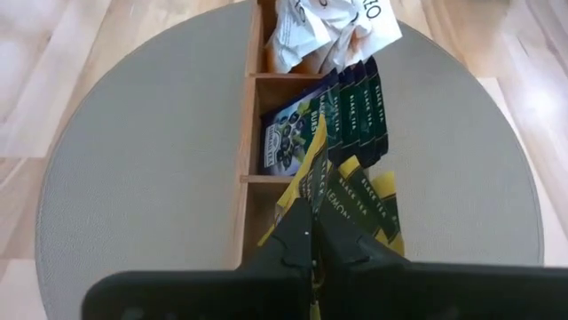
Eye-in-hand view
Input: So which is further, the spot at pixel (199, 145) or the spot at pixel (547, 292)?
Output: The spot at pixel (199, 145).
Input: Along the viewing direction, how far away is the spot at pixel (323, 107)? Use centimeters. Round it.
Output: Around 18cm.
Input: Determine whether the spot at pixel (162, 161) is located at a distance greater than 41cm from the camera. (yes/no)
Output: No.
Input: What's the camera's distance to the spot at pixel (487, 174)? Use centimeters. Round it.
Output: Around 22cm.
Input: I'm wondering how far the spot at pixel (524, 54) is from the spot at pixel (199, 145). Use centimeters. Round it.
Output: Around 32cm.
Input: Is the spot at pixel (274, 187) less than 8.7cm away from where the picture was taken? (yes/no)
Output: No.
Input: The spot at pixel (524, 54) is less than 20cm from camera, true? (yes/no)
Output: No.
